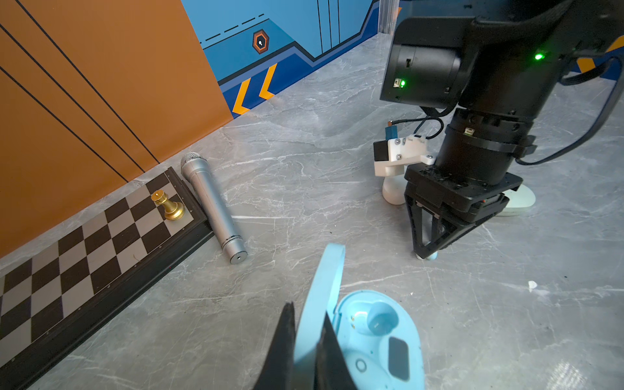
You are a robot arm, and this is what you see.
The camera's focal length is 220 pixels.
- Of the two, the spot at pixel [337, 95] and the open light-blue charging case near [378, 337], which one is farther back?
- The spot at pixel [337, 95] is more distant.
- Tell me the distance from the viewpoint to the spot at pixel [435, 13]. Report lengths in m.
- Approximately 0.160 metres.
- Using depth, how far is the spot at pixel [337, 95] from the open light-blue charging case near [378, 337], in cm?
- approx 51.4 centimetres
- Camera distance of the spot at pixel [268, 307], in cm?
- Close to 27.2 centimetres.
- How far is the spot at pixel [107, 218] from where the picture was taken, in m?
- That's 0.357 metres.
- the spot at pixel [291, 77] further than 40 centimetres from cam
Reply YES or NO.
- YES
